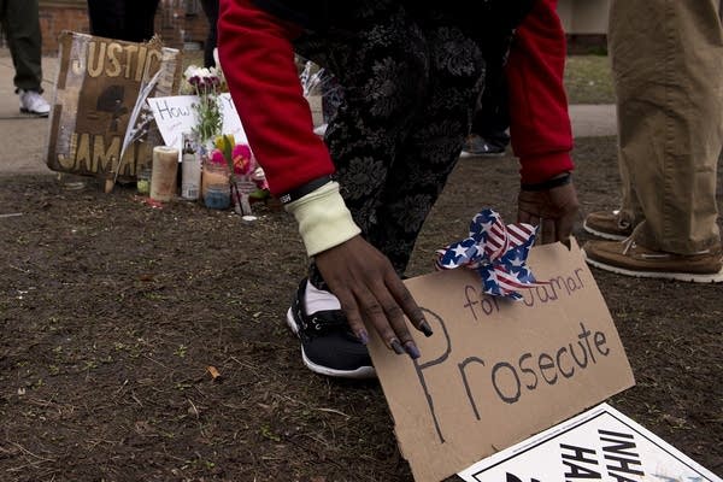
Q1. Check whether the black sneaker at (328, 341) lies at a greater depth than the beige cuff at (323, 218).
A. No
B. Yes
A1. B

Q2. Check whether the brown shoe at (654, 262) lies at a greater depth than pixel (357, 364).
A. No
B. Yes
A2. B

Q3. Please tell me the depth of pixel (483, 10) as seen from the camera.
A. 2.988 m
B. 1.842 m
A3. B

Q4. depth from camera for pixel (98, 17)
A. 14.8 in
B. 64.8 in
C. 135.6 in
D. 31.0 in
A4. C

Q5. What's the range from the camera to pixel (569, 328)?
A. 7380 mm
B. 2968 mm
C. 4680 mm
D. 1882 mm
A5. D

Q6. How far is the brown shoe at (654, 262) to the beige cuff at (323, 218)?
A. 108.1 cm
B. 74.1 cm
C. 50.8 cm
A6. A

